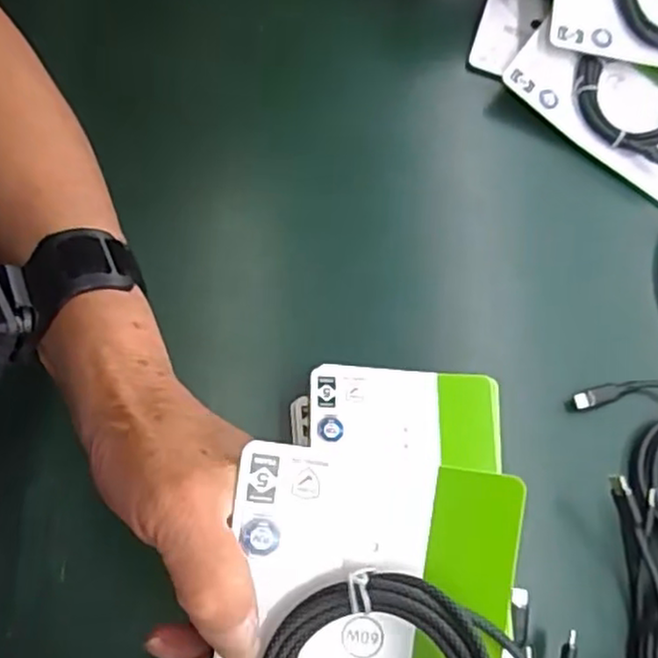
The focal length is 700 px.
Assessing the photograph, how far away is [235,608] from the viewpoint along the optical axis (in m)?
0.213

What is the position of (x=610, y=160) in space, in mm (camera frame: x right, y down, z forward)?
(176, -105, 479)

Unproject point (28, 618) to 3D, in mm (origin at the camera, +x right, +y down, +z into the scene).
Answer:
(-153, 147, 330)

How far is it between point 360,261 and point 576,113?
167 mm

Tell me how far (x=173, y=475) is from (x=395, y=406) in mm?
177

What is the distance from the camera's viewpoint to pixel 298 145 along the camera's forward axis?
0.503 meters

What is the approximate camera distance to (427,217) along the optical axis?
46.5 cm

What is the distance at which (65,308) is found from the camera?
0.279 metres

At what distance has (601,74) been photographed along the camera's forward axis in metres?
0.482

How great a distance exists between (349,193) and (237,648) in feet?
1.065

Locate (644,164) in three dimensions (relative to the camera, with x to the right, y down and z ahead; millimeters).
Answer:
(196, -101, 475)

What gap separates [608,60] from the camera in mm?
482

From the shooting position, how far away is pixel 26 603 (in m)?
0.332

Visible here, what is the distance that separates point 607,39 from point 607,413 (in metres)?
0.238

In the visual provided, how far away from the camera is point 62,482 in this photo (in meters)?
0.349

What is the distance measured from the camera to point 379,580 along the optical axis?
23.3 cm
